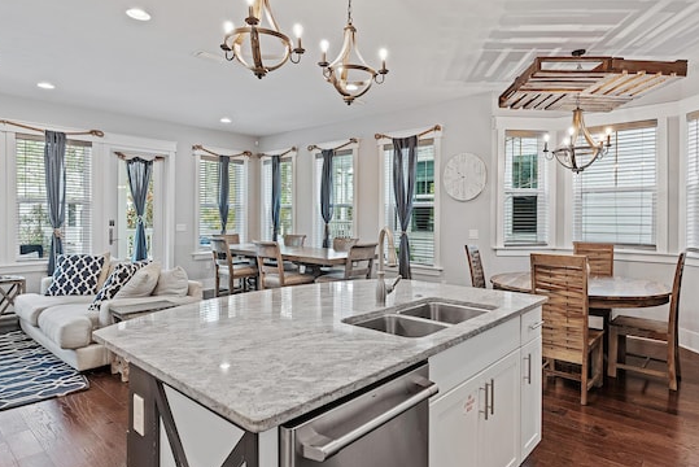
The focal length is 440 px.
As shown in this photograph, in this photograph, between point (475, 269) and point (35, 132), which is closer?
point (475, 269)

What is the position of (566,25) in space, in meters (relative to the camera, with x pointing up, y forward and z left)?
(1.66, 3.39, -1.73)

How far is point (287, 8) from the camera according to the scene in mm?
3256

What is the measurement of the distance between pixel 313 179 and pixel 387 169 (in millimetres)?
1558

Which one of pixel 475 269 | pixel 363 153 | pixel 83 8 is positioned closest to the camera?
pixel 83 8

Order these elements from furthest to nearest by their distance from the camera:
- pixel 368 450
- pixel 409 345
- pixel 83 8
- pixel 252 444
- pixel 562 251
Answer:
pixel 562 251 > pixel 83 8 > pixel 409 345 > pixel 368 450 > pixel 252 444

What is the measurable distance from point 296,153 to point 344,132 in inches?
44.1

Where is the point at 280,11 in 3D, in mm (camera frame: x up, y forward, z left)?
(1664, 3300, 507)

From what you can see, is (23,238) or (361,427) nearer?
(361,427)

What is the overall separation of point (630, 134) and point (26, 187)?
7451 millimetres

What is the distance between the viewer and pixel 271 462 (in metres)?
1.04

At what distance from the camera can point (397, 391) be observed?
4.38ft

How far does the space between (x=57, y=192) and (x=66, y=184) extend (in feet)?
0.73

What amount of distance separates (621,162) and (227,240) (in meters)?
5.00

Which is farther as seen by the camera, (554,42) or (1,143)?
(1,143)

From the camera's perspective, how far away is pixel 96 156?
6.44 metres

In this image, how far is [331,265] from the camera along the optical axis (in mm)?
4905

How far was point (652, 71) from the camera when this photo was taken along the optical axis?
9.97 ft

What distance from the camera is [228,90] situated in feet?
17.7

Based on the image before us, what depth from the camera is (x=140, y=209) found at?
692 centimetres

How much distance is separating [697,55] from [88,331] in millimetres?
5921

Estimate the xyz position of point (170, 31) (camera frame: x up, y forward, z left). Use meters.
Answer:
(1.68, 3.72, 1.48)

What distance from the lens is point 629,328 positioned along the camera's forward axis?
10.9ft
